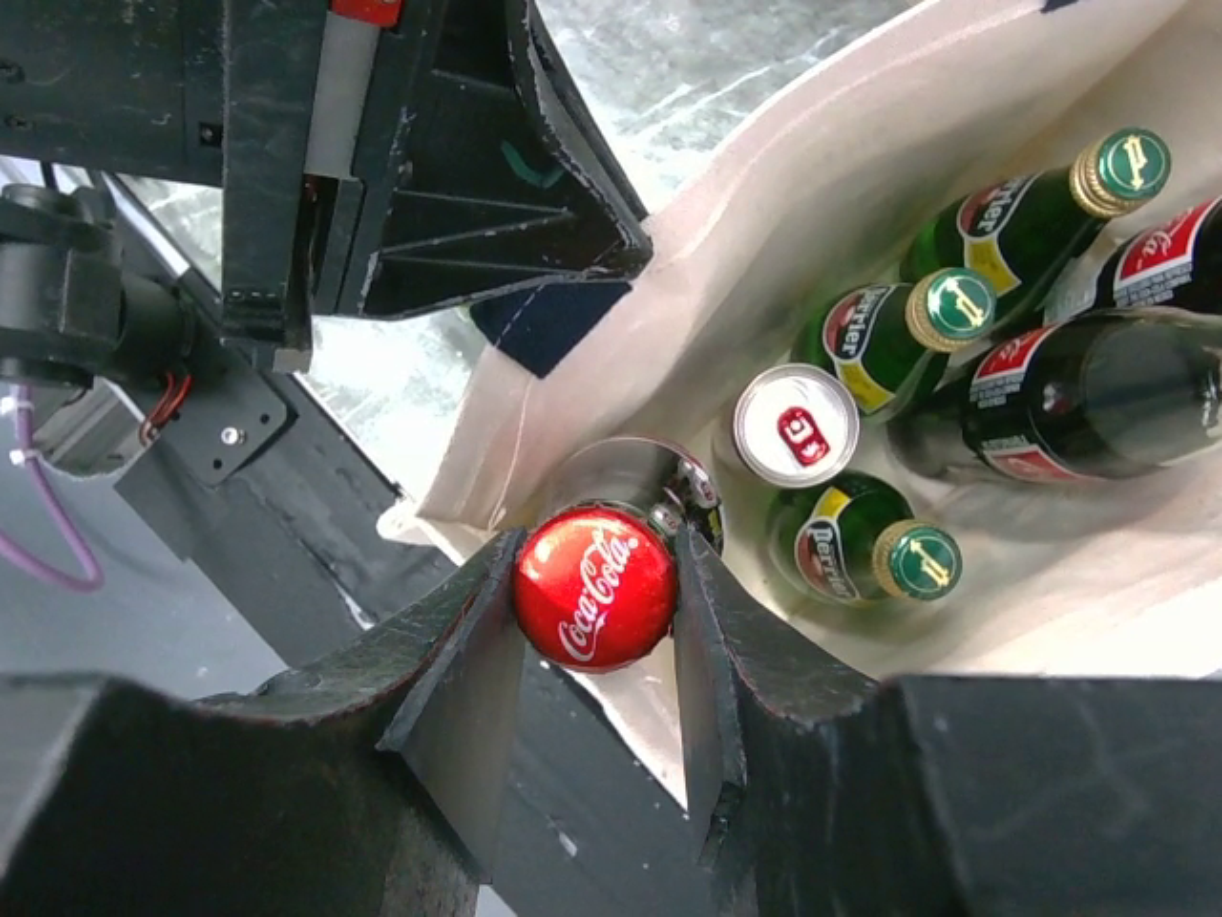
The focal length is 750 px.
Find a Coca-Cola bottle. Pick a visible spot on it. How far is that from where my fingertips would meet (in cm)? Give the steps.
Where the fingertips would meet: at (598, 547), depth ≈ 14.9 cm
Coca-Cola bottle: at (1096, 396), depth ≈ 24.0 cm
Forward = object depth - fingertip depth = 24.0 - 14.9 = 9.1 cm
Right of the fingertips ≈ 15.7 cm
Down from the fingertips ≈ -3.7 cm
Straight-line distance = sqrt(forward^2 + right^2 + down^2) = sqrt(9.1^2 + 15.7^2 + (-3.7)^2) = 18.5 cm
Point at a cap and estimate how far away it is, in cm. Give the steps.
Location: (613, 583)
Opposite edges: (514, 589), (676, 589)
Apparent size = 676 - 514 = 162 px
Real size ≈ 2.6 cm
Depth = focal length * real size / apparent size = 750 * 2.6 / 162 = 12.0 cm
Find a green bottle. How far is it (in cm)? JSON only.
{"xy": [846, 539], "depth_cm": 30.5}
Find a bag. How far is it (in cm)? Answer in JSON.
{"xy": [1093, 581], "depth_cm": 25.0}
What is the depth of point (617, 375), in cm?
23.5
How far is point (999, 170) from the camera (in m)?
0.362
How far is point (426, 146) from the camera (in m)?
0.141
